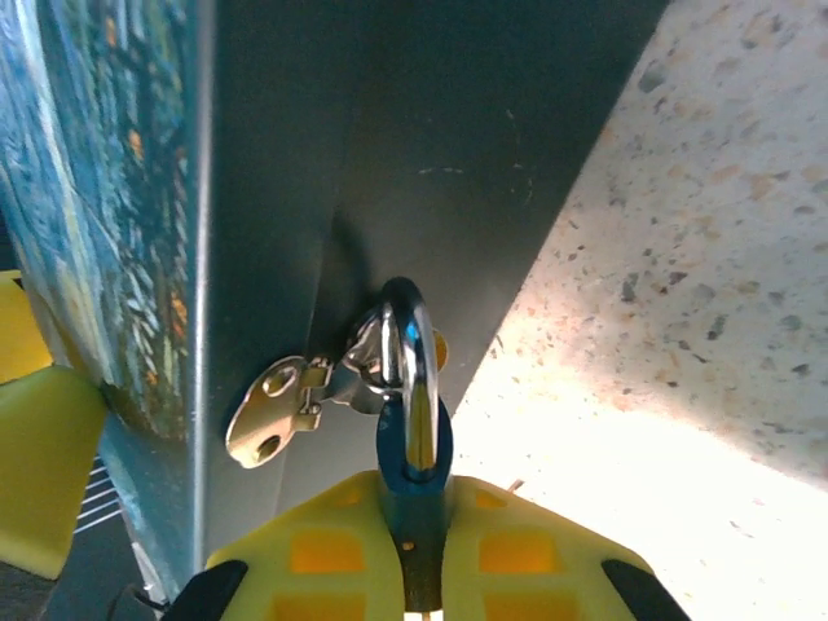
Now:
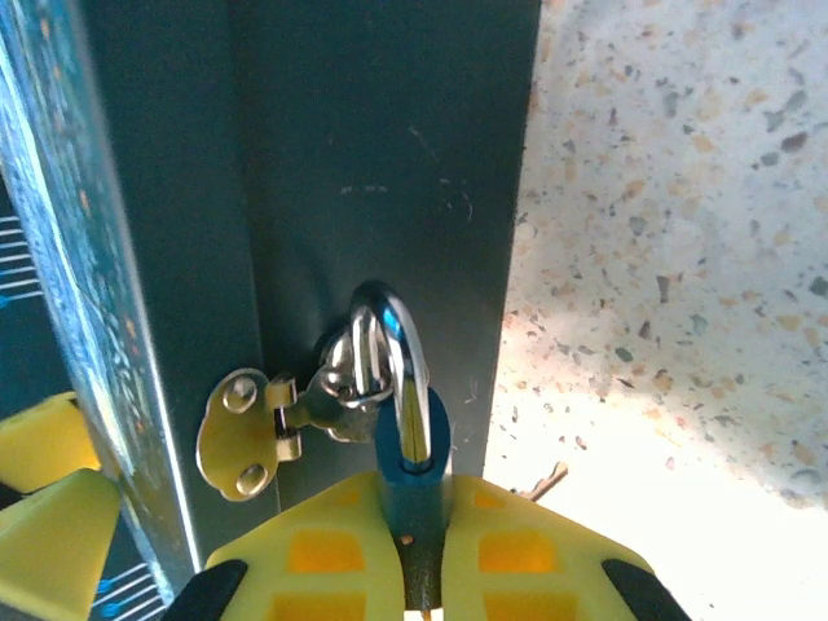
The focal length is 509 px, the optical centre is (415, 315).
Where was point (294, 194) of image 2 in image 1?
moved
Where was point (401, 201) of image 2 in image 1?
moved
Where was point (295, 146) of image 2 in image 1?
moved
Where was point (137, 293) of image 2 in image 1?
moved
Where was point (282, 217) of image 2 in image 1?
moved
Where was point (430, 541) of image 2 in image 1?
on the gripper
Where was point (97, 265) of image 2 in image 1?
moved
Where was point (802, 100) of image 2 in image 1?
out of view
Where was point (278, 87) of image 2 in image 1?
moved
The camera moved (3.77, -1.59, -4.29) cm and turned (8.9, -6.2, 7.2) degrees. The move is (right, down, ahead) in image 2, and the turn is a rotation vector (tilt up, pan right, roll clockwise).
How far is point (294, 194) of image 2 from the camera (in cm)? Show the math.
Match in image 1: it moved, so can't triangulate
Estimated depth ≈ 6.8 cm
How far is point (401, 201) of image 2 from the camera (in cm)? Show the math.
Match in image 1: it moved, so can't triangulate
Estimated depth ≈ 8.1 cm
